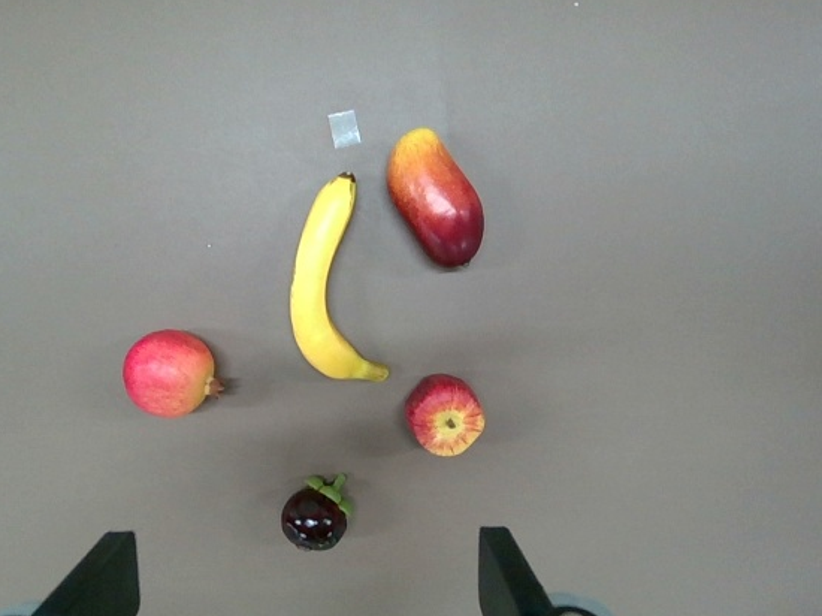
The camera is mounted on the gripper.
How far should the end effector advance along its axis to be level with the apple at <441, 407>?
Around 12.9 inches
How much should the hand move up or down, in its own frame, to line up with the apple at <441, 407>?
Down 1.5 inches
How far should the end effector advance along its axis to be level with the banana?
Around 14.0 inches
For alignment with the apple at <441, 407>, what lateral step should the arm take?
Right 3.5 inches
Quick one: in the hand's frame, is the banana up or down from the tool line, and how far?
Up 0.1 inches
